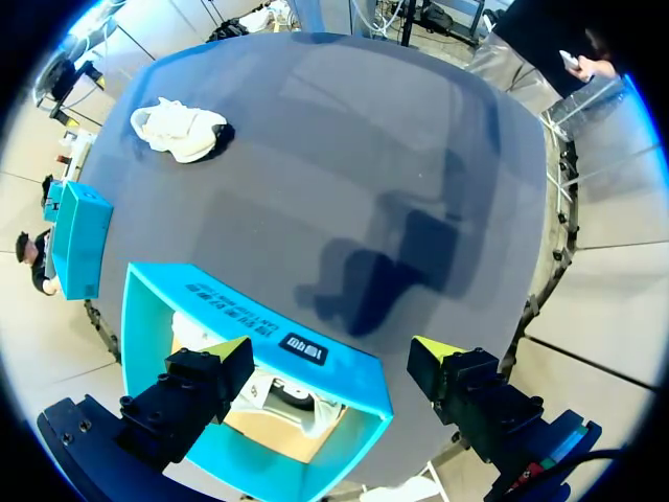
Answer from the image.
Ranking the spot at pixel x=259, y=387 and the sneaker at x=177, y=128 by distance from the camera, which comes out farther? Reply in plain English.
Comparing how far the spot at pixel x=259, y=387 and the sneaker at x=177, y=128 are from the camera, the farther is the sneaker at x=177, y=128.
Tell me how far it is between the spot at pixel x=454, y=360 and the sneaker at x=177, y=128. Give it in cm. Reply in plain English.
The direct distance between the spot at pixel x=454, y=360 and the sneaker at x=177, y=128 works out to 48.2 centimetres.
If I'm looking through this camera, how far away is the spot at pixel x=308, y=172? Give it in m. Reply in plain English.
The spot at pixel x=308, y=172 appears at a camera distance of 0.332 metres.
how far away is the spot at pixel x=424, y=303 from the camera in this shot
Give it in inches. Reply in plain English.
The camera sees the spot at pixel x=424, y=303 at a depth of 12.0 inches.
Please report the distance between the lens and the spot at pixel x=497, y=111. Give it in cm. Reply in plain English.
The distance between the lens and the spot at pixel x=497, y=111 is 30.2 centimetres.
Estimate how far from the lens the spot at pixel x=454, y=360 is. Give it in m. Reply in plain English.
The depth of the spot at pixel x=454, y=360 is 0.081 metres.
